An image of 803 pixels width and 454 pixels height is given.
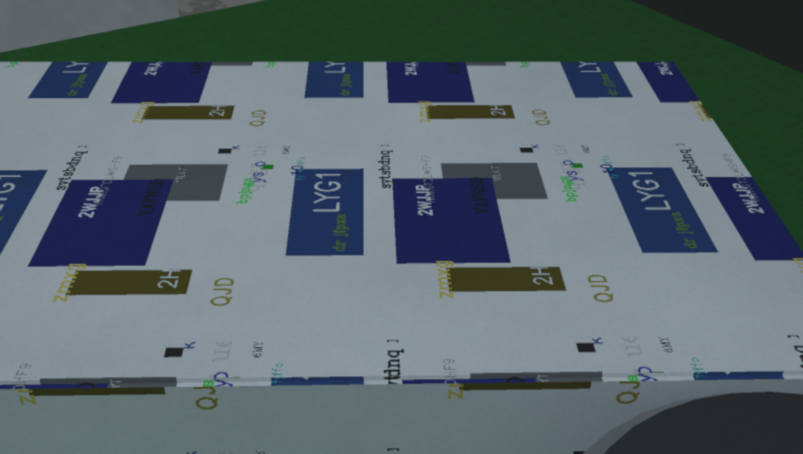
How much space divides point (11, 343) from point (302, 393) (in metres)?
0.05

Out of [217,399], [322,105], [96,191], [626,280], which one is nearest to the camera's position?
[217,399]

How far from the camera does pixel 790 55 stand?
13.93 inches

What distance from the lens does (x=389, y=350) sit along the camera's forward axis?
6.59 inches

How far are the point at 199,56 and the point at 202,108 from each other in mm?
118

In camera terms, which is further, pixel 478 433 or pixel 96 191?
pixel 96 191

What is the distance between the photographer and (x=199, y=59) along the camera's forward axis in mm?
354

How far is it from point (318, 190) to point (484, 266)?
4.6cm

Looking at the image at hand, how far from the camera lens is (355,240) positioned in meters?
0.20

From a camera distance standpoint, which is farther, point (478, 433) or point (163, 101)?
point (163, 101)

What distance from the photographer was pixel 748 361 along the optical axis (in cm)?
16.6

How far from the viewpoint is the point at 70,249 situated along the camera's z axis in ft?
0.63

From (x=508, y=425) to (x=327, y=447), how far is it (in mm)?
33

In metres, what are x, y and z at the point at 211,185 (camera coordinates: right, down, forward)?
(-0.043, -0.009, 0.214)

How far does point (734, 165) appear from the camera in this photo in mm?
225

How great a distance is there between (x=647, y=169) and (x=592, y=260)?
0.04 m

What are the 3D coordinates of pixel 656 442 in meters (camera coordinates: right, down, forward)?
(0.040, 0.034, 0.147)

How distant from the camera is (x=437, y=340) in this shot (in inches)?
6.68

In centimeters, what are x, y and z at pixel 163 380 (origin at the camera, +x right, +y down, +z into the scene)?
(-4.1, 2.6, 16.1)

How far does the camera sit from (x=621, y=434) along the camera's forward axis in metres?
0.15

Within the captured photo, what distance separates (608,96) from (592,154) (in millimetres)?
35

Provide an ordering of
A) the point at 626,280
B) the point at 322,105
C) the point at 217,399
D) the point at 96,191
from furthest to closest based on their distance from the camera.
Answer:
the point at 322,105
the point at 96,191
the point at 626,280
the point at 217,399
